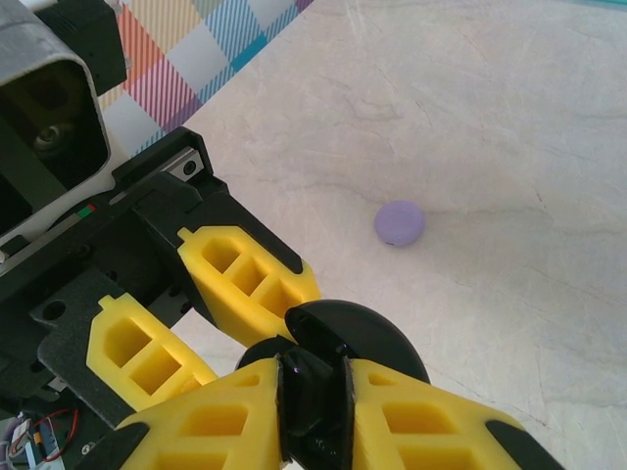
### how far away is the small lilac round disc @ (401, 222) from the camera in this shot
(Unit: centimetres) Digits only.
38.8

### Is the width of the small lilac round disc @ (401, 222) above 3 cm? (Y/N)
Y

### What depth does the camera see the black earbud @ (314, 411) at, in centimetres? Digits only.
8.3

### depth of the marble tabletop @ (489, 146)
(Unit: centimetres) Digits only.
41.4

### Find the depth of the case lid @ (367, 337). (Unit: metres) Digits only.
0.095

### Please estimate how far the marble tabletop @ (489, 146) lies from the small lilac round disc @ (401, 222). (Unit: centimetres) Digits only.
13.5

